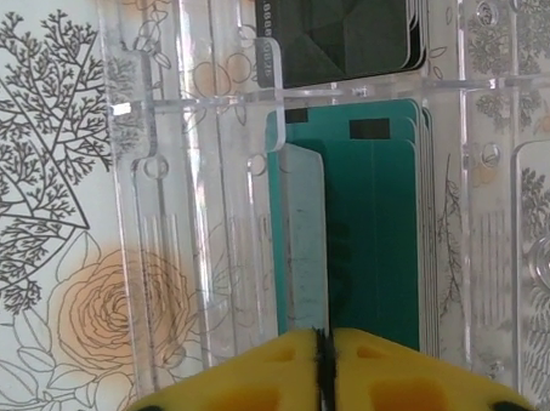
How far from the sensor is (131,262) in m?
0.15

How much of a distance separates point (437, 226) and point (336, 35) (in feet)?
0.41

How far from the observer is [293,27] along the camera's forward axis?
118 millimetres

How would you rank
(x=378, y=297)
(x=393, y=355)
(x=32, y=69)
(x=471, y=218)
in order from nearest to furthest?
(x=393, y=355) → (x=378, y=297) → (x=32, y=69) → (x=471, y=218)

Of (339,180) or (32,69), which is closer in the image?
(339,180)

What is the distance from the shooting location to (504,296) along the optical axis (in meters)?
0.23

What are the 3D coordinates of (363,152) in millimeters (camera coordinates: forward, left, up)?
(103, -20, 12)

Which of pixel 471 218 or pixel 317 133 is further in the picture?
pixel 471 218

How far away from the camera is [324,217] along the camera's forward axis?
0.353 feet

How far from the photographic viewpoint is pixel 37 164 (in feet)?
0.45

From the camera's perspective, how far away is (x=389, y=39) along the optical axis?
9.8cm

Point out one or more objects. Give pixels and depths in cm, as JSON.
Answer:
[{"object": "tilted teal card", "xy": [306, 246], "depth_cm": 10.7}]

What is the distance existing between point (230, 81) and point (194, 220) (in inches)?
1.85

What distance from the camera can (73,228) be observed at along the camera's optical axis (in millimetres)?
144

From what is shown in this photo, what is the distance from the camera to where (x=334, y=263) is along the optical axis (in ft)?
0.36

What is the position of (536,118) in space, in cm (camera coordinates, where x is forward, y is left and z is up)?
(22.8, -13.4, 4.4)

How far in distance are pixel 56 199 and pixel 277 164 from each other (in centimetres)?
6.9
